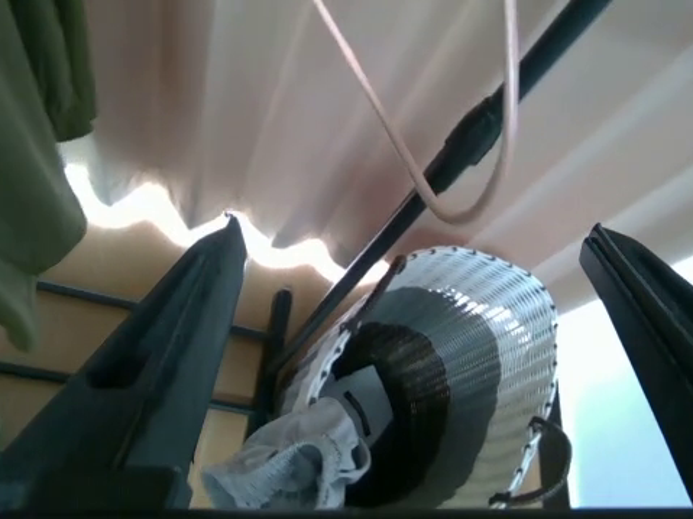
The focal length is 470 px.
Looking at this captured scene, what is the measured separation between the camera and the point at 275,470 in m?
0.469

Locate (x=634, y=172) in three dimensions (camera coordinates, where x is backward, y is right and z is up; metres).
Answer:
(-0.710, 0.460, 0.139)

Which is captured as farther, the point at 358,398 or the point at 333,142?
the point at 358,398

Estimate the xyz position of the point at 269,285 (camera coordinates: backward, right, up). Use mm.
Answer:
(-1040, -165, -58)

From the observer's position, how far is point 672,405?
134 mm

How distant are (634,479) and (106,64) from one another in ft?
3.810

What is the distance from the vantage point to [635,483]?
34.28 inches

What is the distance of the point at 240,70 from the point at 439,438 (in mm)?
740

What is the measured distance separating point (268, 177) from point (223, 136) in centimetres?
11.1

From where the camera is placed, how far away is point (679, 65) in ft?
1.771

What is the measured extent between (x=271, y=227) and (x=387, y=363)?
0.396 meters

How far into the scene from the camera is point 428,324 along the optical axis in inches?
37.17

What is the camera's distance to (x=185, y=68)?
649mm

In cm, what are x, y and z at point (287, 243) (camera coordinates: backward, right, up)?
(-102.4, -12.5, 3.3)

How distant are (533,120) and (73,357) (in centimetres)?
85.4

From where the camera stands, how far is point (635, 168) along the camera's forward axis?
0.700m

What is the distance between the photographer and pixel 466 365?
92.7 cm

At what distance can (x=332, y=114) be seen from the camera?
0.681 metres

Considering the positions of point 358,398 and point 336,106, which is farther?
point 358,398

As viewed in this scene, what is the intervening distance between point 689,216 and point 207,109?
2.720 ft

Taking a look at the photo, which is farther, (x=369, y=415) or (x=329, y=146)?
(x=369, y=415)
